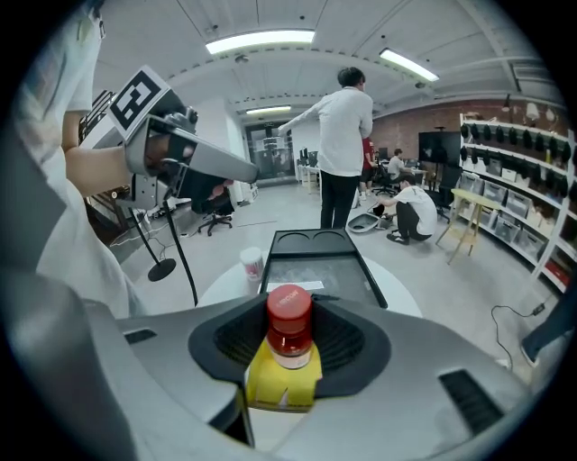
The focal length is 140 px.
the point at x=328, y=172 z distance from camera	102.0 cm
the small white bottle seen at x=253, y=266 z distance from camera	30.6 cm
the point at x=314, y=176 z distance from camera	425.4 cm
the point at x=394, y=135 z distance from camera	330.0 cm
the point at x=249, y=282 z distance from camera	33.7 cm
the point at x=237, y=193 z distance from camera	355.9 cm
